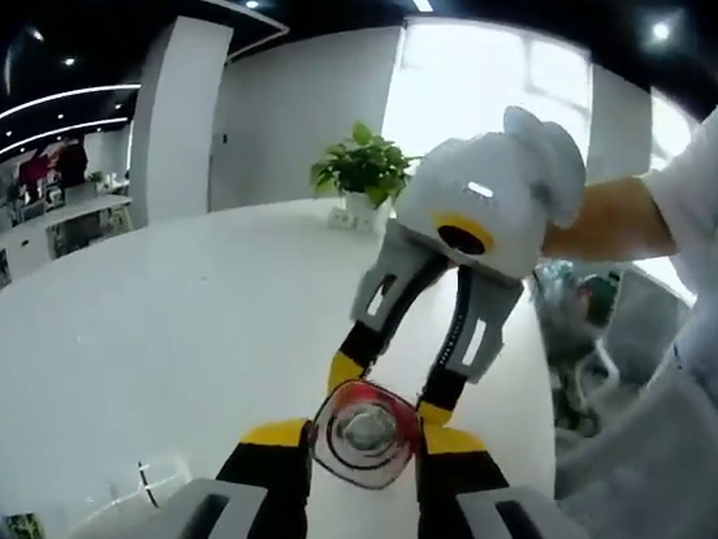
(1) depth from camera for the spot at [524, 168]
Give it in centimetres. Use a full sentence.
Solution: The camera depth at the spot at [524, 168] is 9.1 cm.
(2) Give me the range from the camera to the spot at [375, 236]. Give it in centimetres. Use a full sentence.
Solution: The picture puts the spot at [375, 236] at a depth of 87.9 cm.
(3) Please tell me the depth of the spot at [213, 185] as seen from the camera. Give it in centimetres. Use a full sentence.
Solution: The spot at [213, 185] lies at roughly 303.6 cm from the camera.
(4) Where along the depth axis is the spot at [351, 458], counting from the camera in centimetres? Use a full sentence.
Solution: From where the picture was taken, the spot at [351, 458] is about 8.9 cm away.
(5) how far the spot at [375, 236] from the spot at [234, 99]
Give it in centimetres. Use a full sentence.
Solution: The spot at [234, 99] lies at a distance from the spot at [375, 236] of about 303.9 cm.
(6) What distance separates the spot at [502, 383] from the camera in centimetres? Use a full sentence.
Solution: Measured from the camera, the spot at [502, 383] is 29.5 cm away.
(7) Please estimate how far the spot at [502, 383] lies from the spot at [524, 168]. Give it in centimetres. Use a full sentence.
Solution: distance from the spot at [502, 383] to the spot at [524, 168] is roughly 29.9 cm
